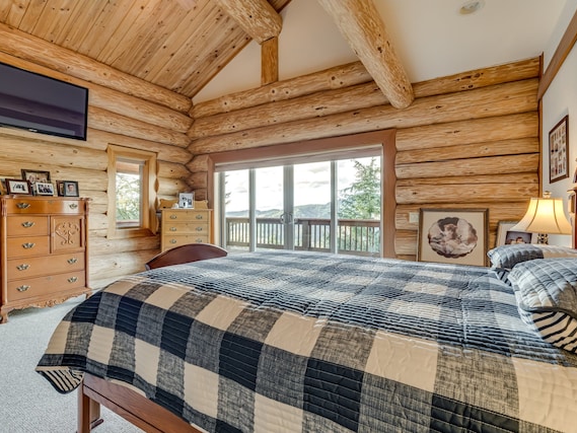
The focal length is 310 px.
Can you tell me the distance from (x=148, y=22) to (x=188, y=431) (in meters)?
4.23

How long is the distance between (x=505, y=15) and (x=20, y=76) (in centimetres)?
465

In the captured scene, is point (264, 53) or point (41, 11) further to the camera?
point (264, 53)

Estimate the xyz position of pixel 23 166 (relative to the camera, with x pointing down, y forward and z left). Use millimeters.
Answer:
(-555, 3294, 2957)

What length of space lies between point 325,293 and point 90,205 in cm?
380

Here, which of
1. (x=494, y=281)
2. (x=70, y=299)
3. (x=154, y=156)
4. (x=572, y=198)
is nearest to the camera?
(x=494, y=281)

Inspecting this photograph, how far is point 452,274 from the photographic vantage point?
179cm

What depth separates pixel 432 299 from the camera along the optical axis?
4.19 feet

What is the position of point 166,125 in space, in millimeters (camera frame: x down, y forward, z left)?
(-1424, 4706, 1904)

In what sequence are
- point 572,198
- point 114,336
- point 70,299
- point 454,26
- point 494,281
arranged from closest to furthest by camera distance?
1. point 114,336
2. point 494,281
3. point 572,198
4. point 454,26
5. point 70,299

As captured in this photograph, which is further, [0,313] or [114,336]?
[0,313]

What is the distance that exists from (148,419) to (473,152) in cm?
355

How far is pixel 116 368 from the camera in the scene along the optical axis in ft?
4.28

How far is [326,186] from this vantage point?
4.33 m

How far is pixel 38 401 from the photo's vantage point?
1.78 metres

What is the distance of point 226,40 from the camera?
4296mm

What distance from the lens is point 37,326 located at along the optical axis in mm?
2848

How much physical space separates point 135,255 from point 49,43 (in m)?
2.81

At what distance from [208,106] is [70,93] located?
74.5 inches

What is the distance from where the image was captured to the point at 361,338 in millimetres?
922

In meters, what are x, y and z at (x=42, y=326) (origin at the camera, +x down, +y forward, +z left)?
(1.06, 2.85, 2.38)

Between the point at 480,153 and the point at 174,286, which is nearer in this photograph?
the point at 174,286

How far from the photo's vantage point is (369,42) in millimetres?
2220
